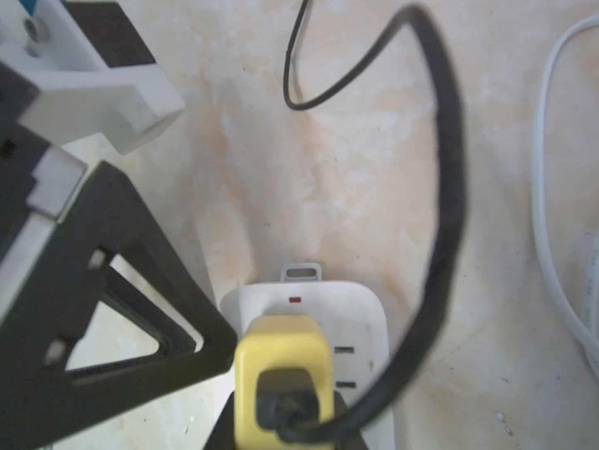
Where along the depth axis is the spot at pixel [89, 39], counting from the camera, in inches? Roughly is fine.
3

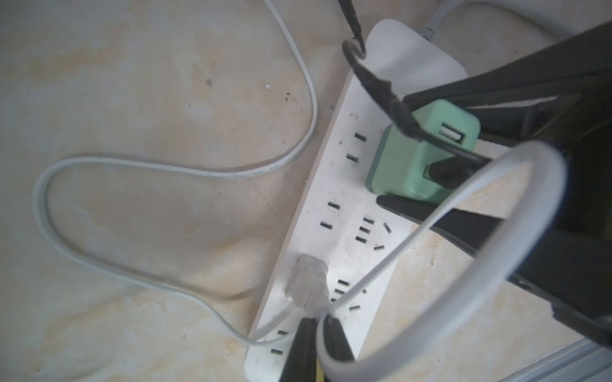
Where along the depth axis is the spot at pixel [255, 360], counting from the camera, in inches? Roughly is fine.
6

